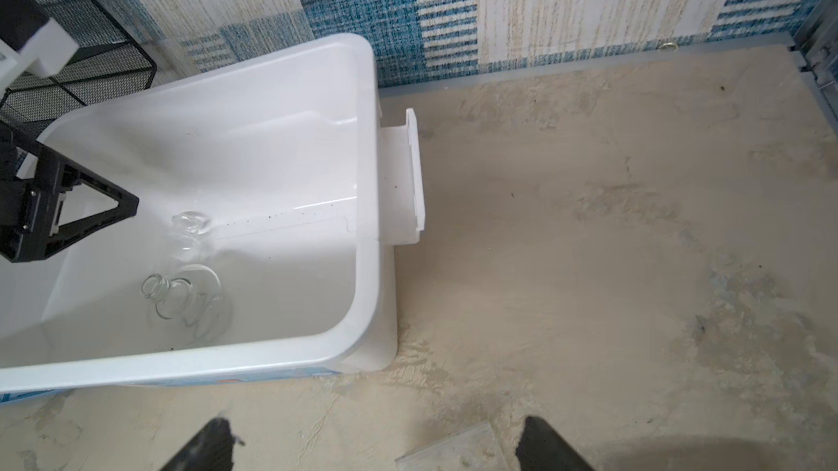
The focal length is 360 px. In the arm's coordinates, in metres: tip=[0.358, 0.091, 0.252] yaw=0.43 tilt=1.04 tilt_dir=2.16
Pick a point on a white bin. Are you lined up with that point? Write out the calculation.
White bin: at (258, 144)
Spot straight below the gripper: (451, 464)
Offset right in the image ≈ -0.150 m
Offset up in the image ≈ 0.258 m
Image right, in the arm's axes = (cos(yaw), sin(yaw)) = (cos(0.43), sin(0.43)) = (0.909, 0.417)
Image up, in the arm's axes = (-sin(yaw), cos(yaw)) = (-0.417, 0.909)
Move = offset right · image right + offset up · image up = -0.150 · (0.909, 0.417) + 0.258 · (-0.417, 0.909) = (-0.244, 0.172) m
Target = tip + move = (0.358, 0.091) + (-0.244, 0.172) = (0.114, 0.263) m
Distance to move = √((-0.244)² + 0.172²) = 0.299 m
Lined up (within 0.02 m)? 0.299 ≥ 0.02, so no
